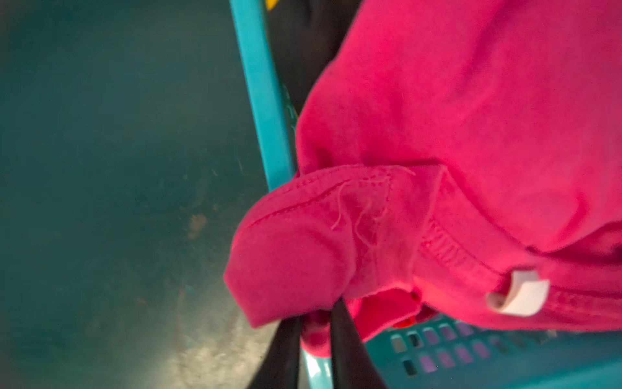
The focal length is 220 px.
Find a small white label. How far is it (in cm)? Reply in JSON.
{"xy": [519, 296], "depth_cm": 10.2}
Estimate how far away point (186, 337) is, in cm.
20.3
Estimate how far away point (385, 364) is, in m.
0.121
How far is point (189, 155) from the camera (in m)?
0.199
